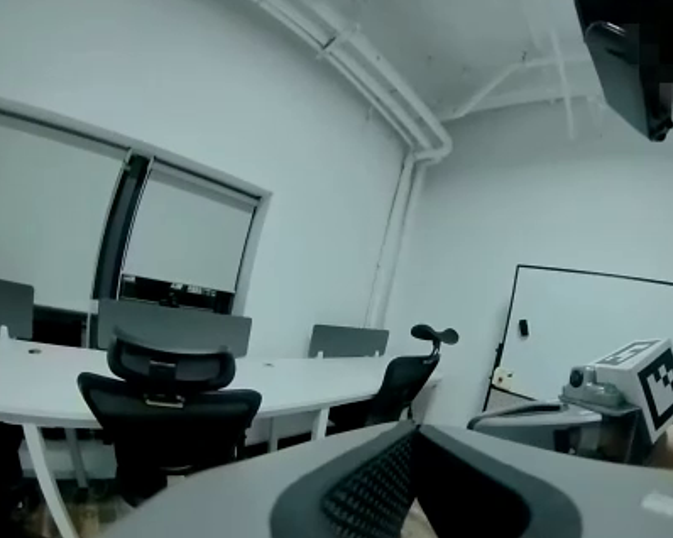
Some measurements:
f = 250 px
Prompt: Please compute the straight-line distance between point (467,459) and point (481,420). I need it in cm.
Response: Around 14 cm.

Prompt: Tell me the distance between the camera and point (481,420). I need it in cm.
Response: Around 16 cm.

Prompt: closest to cam between point (538,455) and point (612,420)?
Response: Point (538,455).

Prompt: i need the depth for point (467,459)
I need it in cm.
Response: Around 6 cm.

Prompt: Checking: how far is point (496,452) from point (612,420), in cm?
Response: Around 16 cm.

Prompt: If I'm looking through this camera, how far away is point (496,452), in cm?
Response: Around 6 cm.

Prompt: Camera distance of point (350,462), in cm?
Response: Around 7 cm.

Prompt: what is distance of point (383,479) to the camera
I need it in cm.
Response: Around 7 cm.

